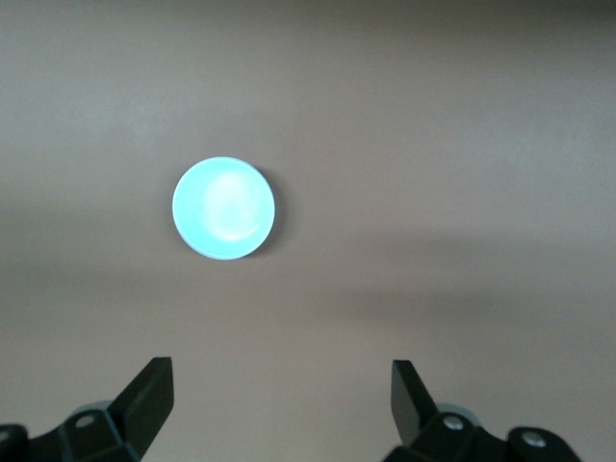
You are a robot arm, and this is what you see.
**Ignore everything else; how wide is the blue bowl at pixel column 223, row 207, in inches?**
4.9 inches

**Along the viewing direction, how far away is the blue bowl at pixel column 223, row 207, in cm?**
47.5 centimetres

